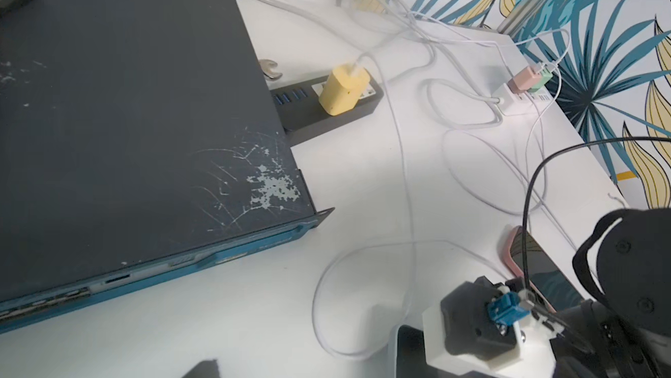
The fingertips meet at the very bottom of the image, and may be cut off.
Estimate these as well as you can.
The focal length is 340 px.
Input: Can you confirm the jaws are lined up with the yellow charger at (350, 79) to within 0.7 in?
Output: no
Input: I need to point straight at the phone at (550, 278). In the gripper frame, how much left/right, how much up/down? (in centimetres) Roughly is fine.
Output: 22 cm right and 23 cm down
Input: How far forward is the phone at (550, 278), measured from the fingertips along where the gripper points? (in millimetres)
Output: 293 mm
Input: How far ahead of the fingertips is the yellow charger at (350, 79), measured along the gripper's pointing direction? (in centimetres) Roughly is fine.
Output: 30 cm
